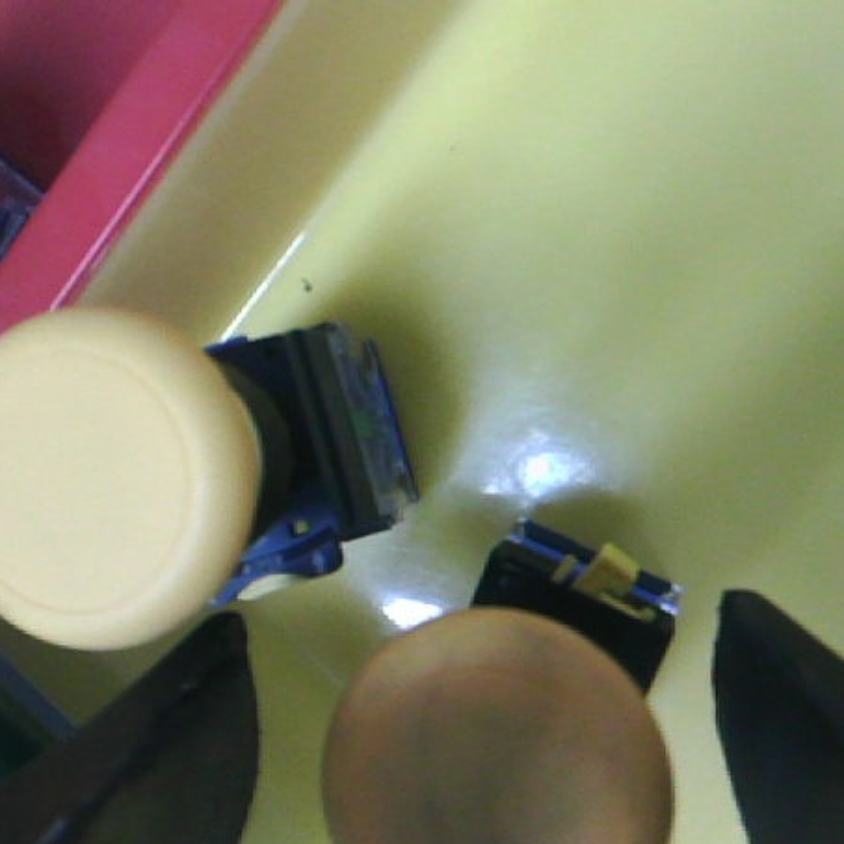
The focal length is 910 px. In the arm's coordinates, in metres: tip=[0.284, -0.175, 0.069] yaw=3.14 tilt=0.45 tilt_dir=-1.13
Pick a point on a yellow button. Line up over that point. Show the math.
Yellow button: pixel (97, 454)
Where the gripper would land: (497, 675)
Error right in the image ≈ -0.040 m
Error up in the image ≈ 0.029 m
Image right, in the arm's axes = (cos(yaw), sin(yaw)) = (cos(3.14), sin(3.14)) = (-1.000, 0.002)
Image up, in the arm's axes = (-sin(yaw), cos(yaw)) = (-0.002, -1.000)
Move = error right · image right + error up · image up = -0.040 · (-1.000, 0.002) + 0.029 · (-0.002, -1.000) = (0.040, -0.029) m
Target = tip + move = (0.284, -0.175) + (0.040, -0.029) = (0.324, -0.204) m
Length of the move = √(0.040² + (-0.029)²) = 0.049 m
Lined up to begin with (within 0.02 m)? 0.049 ≥ 0.02, so no
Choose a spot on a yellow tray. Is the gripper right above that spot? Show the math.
Yellow tray: pixel (709, 277)
Where the gripper would land: (497, 675)
Error right in the image ≈ 0.029 m
Error up in the image ≈ 0.060 m
Image right, in the arm's axes = (cos(yaw), sin(yaw)) = (cos(3.14), sin(3.14)) = (-1.000, 0.002)
Image up, in the arm's axes = (-sin(yaw), cos(yaw)) = (-0.002, -1.000)
Move = error right · image right + error up · image up = 0.029 · (-1.000, 0.002) + 0.060 · (-0.002, -1.000) = (-0.029, -0.060) m
Target = tip + move = (0.284, -0.175) + (-0.029, -0.060) = (0.255, -0.235) m
Length of the move = √((-0.029)² + (-0.060)²) = 0.067 m
Lined up (within 0.02 m)? 0.067 ≥ 0.02, so no
